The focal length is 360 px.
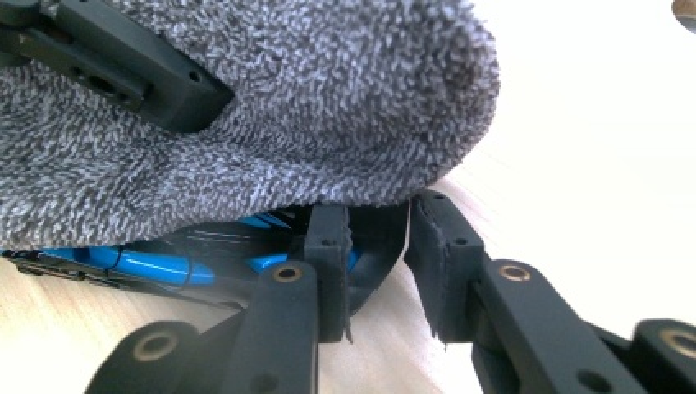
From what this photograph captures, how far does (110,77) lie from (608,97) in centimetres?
19.9

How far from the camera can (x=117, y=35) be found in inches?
3.21

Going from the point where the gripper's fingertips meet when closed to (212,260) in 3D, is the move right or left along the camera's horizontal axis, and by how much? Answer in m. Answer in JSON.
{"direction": "left", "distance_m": 0.045}

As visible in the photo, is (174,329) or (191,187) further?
(191,187)

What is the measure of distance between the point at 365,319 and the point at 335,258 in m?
0.062

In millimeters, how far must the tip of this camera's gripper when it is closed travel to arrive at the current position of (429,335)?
46

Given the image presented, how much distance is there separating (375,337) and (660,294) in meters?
0.101

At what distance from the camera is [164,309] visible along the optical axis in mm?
129

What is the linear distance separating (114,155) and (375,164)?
79mm

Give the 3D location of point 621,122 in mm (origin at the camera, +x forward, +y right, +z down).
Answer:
(160, 123, -33)

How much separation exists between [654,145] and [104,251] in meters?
0.213

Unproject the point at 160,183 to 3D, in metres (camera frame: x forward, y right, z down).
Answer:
(0.090, -0.048, -0.003)

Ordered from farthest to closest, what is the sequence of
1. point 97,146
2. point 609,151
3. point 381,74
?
point 609,151, point 97,146, point 381,74

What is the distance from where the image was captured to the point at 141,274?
95 millimetres

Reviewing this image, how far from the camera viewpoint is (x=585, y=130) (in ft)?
0.521

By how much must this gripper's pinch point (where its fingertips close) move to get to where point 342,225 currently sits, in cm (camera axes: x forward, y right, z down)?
(-3.4, -1.0, 0.0)

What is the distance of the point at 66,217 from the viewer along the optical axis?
101 millimetres

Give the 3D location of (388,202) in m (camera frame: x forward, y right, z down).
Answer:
(0.088, 0.010, 0.002)

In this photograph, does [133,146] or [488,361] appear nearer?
[488,361]

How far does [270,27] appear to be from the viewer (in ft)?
0.281

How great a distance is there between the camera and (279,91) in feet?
0.302

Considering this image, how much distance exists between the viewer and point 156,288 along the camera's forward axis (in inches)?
3.97

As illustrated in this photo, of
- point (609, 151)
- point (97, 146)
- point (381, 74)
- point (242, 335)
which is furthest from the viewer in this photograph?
point (609, 151)

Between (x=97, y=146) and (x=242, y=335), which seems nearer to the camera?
(x=242, y=335)

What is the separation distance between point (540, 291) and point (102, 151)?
121mm

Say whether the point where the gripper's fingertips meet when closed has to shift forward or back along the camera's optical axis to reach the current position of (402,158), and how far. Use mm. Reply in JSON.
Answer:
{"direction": "back", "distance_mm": 17}

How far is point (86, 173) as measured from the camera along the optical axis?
10.5 centimetres
